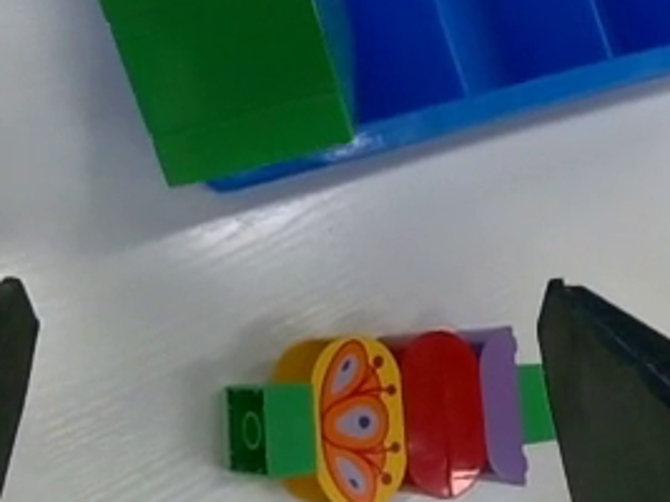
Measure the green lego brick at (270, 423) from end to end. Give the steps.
Actual size ≈ 3.0 cm
Opposite edges: (269, 387), (273, 478)
Size in pixels = √((273 - 269)² + (478 - 387)²) = 91 px
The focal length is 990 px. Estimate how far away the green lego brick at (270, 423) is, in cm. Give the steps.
Distance from the camera = focal length · actual size / size in pixels = 990 · 3.0 / 91 = 32.6 cm
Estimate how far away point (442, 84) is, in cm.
37.5
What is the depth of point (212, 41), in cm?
15.1
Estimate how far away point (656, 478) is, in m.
0.099
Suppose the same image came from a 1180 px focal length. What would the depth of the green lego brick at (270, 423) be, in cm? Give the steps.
Distance from the camera = focal length · actual size / size in pixels = 1180 · 3.0 / 91 = 38.9 cm
